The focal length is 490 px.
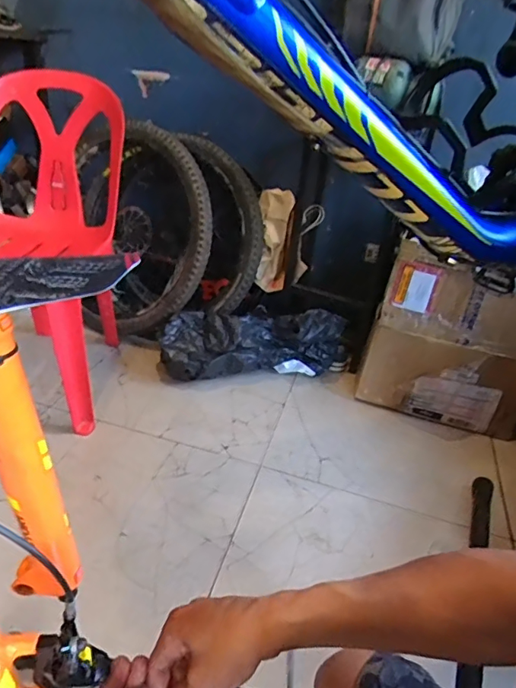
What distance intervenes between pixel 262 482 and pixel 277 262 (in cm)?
77.9

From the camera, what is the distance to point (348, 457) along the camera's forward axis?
1.295 metres

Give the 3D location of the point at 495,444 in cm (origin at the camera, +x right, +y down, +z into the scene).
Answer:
(67.3, 28.4, 139.5)

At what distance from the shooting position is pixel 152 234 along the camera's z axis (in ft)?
5.530

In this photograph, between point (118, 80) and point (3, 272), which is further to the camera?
point (118, 80)

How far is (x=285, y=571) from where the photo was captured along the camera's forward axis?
96.6cm

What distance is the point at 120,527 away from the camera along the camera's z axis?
3.404 feet

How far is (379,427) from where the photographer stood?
1.428 meters

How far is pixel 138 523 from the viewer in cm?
104.5

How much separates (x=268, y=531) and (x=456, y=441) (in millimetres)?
659

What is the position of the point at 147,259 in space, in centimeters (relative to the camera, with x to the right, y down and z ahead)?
(-39.6, -30.1, 176.0)

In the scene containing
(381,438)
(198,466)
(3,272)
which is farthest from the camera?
(381,438)

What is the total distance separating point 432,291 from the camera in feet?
4.277

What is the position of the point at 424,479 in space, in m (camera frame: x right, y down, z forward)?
(0.428, 0.349, 1.264)

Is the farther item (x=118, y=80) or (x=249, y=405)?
(x=118, y=80)

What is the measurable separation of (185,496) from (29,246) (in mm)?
821

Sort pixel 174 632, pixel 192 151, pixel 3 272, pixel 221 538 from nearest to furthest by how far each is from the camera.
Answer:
pixel 3 272
pixel 174 632
pixel 221 538
pixel 192 151

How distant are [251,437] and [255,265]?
0.578 meters

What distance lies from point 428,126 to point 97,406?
115.0cm

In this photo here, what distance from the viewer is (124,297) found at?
5.838ft

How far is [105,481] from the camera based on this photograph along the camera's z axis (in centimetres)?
113.9

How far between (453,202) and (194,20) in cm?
26.7

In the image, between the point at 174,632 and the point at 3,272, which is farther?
the point at 174,632
